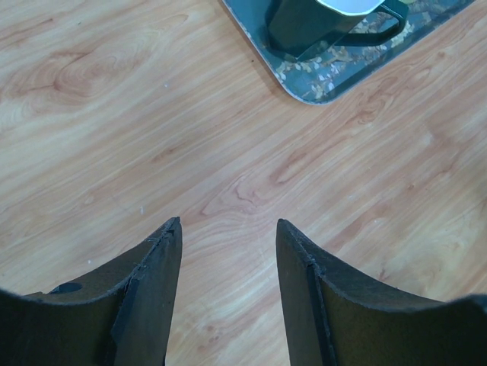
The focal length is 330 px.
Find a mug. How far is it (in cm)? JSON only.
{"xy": [307, 22], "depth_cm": 27.7}
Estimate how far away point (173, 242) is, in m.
0.12
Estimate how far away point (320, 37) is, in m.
0.30
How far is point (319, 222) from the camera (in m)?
0.35
